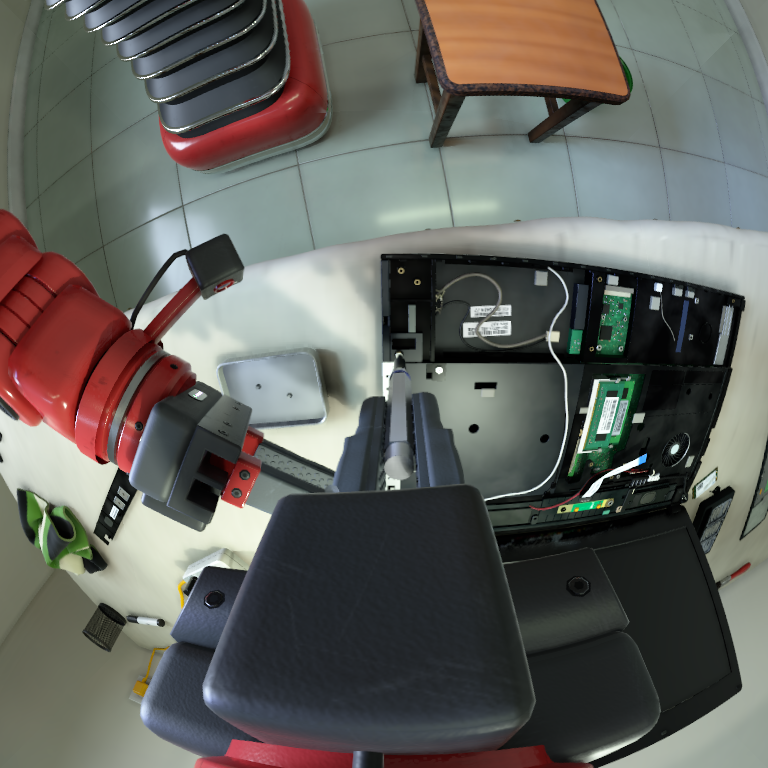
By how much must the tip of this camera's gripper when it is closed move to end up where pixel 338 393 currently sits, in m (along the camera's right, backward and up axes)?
(-0.045, -0.117, 0.005)

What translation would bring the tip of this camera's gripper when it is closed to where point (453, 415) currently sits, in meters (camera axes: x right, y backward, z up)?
(0.046, -0.098, -0.012)

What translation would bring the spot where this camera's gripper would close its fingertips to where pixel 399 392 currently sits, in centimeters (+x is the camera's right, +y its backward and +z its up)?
(0.0, 0.0, 0.9)

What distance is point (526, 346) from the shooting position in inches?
10.19

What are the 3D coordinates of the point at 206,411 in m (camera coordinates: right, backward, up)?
(-0.079, -0.141, -0.012)

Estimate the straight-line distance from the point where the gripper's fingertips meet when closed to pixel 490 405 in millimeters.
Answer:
120

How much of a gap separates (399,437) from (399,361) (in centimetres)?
9.8

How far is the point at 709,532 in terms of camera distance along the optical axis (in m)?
0.345

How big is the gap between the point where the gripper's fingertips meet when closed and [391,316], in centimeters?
10.0

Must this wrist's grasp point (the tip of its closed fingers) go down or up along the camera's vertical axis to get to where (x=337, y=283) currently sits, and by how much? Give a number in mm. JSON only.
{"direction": "up", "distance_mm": 88}

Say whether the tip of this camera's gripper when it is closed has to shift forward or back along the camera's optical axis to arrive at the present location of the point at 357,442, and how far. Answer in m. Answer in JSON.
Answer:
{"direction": "back", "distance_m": 0.043}

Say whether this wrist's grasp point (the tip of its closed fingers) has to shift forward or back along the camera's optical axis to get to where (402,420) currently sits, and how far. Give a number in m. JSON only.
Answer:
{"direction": "back", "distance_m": 0.028}

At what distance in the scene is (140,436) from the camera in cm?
11.7

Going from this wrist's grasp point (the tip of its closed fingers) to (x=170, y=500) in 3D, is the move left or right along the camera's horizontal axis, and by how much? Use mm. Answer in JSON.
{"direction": "left", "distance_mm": 93}

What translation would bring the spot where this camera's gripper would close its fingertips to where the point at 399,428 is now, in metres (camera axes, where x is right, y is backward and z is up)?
(-0.002, 0.034, -0.005)

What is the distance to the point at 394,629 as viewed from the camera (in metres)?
0.028

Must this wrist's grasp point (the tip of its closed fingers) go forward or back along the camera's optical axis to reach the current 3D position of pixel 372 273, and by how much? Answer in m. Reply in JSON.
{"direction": "forward", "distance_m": 0.080}

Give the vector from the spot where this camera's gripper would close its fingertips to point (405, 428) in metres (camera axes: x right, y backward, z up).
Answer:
(0.000, 0.035, -0.005)
